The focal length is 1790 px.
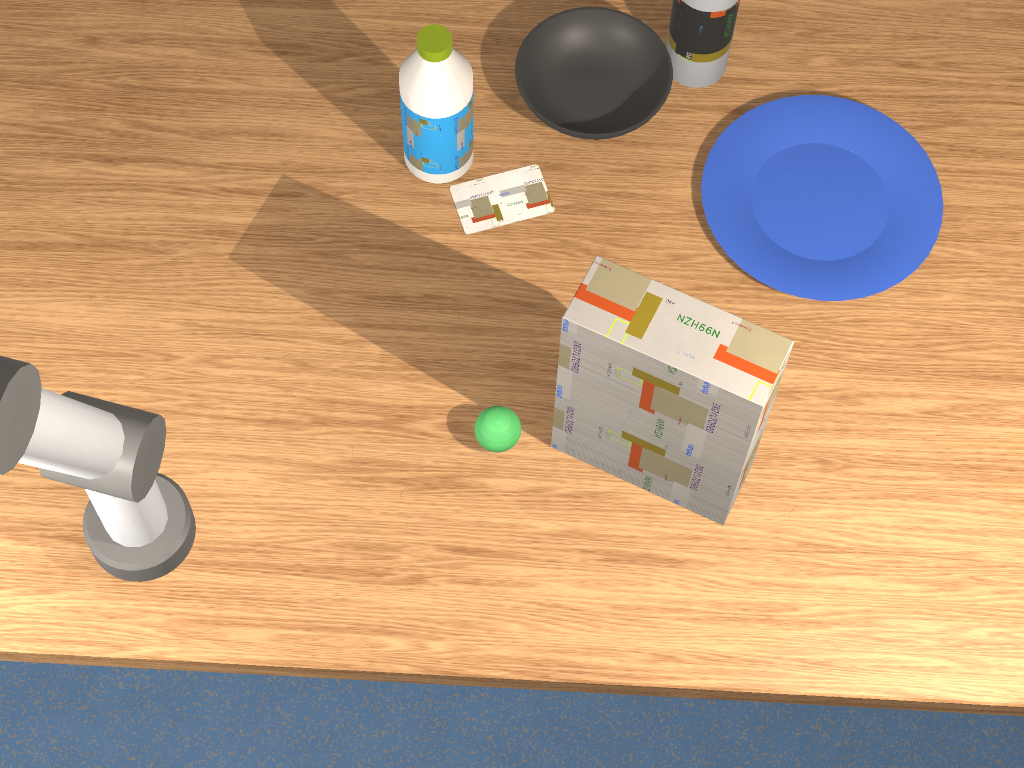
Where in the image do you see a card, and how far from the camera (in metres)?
(501, 199), 1.640 metres

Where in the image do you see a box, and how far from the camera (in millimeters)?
(664, 388), 1340 millimeters

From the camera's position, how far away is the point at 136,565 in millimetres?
1443

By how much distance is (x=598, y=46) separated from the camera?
5.598 feet

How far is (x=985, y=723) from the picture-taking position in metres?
2.352

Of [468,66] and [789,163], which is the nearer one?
[468,66]

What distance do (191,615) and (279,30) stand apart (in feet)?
1.941

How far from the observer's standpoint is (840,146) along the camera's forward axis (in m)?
1.667

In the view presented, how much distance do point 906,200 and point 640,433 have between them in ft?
1.289

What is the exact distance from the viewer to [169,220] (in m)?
1.625

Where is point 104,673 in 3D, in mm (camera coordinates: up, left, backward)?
(-383, 539, -2363)

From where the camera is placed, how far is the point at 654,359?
1.309 m

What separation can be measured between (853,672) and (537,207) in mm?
506

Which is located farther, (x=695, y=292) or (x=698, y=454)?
(x=695, y=292)

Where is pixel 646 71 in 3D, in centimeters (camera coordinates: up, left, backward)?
(29.6, -12.7, -168.9)

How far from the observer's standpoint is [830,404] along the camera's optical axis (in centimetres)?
155.4

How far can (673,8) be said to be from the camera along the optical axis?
5.350 ft

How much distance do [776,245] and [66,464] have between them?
0.702 metres

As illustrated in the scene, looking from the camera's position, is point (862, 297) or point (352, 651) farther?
point (862, 297)
